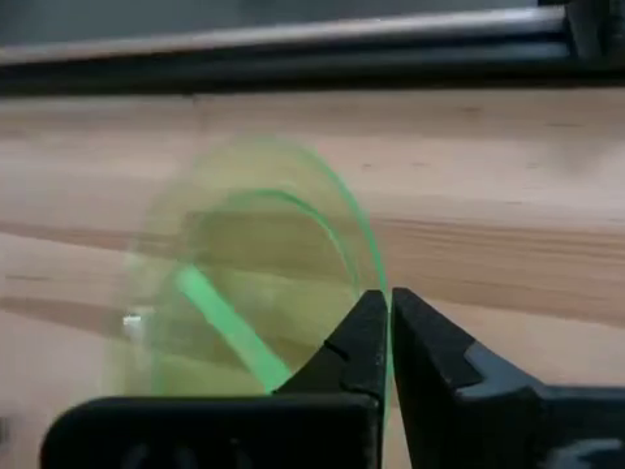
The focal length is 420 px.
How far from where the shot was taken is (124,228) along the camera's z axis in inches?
9.50

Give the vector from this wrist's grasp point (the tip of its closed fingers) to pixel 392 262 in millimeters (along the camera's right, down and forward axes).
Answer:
(14, -7, 69)

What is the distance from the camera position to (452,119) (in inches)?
7.34

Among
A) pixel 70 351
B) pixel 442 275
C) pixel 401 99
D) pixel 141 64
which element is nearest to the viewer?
pixel 442 275

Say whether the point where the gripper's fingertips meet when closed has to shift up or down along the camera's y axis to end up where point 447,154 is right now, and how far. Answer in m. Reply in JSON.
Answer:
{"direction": "up", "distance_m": 0.054}

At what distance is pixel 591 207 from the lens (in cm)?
15.3

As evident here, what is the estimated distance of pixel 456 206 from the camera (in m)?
0.17

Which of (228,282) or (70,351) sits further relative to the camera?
(70,351)

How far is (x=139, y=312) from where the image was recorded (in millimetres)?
219

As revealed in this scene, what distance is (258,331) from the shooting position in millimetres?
191

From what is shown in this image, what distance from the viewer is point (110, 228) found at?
24.6 centimetres

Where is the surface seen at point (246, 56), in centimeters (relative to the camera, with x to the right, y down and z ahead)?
(-3.5, -9.6, 23.2)

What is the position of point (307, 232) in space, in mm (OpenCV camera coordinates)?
(-2, -1, 197)

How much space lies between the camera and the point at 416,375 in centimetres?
7.5

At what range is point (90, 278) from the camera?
0.24 m

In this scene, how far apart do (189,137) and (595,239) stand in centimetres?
20.6

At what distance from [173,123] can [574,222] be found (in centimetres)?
21.4

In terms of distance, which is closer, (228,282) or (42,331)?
(228,282)

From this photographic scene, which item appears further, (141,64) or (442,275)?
(141,64)

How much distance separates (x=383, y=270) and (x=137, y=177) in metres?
0.16

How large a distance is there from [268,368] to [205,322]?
0.132ft

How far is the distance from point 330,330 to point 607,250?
111 millimetres

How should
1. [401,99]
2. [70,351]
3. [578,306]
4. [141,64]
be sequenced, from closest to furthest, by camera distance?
[578,306] < [401,99] < [70,351] < [141,64]

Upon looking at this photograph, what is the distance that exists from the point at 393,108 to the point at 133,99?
0.17 m

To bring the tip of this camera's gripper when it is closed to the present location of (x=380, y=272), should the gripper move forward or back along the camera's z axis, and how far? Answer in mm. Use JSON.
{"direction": "forward", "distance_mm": 70}

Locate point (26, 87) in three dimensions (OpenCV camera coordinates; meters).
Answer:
(-0.198, -0.102, 0.309)

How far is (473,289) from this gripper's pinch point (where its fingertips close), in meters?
0.07
